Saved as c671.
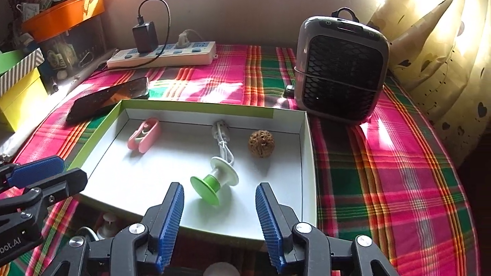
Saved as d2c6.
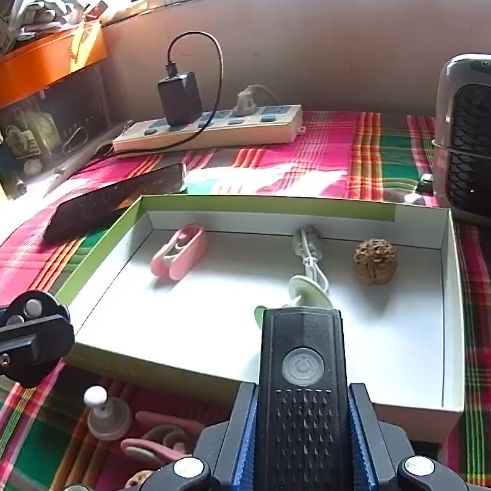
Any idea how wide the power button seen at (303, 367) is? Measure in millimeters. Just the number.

13

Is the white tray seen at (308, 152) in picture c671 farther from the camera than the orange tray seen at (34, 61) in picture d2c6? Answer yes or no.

No.

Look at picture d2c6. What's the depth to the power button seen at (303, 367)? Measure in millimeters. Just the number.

114

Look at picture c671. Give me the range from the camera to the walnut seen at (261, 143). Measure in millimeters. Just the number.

209

